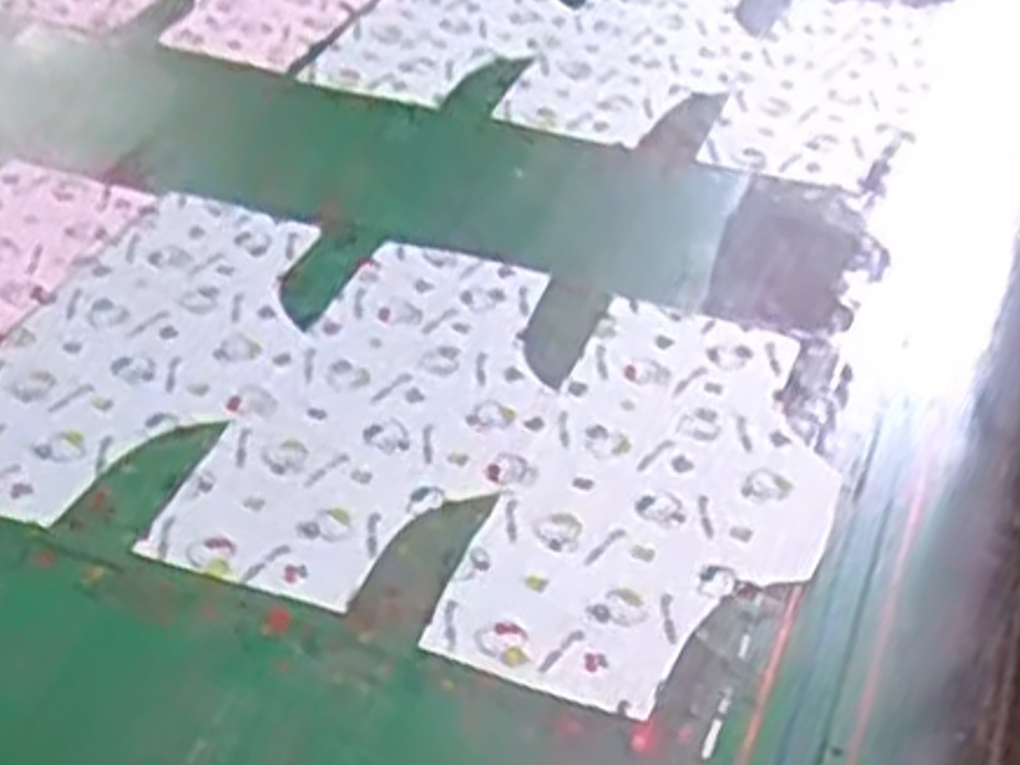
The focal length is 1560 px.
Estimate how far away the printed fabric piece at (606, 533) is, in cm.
85.0
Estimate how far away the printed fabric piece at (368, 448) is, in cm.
90.2
